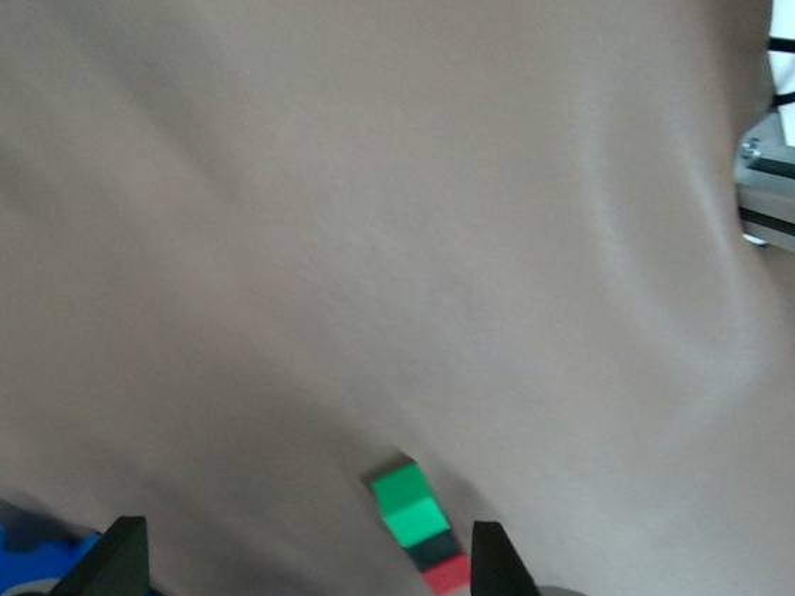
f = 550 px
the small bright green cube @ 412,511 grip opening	3.5 centimeters
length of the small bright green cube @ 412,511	5.0 centimeters
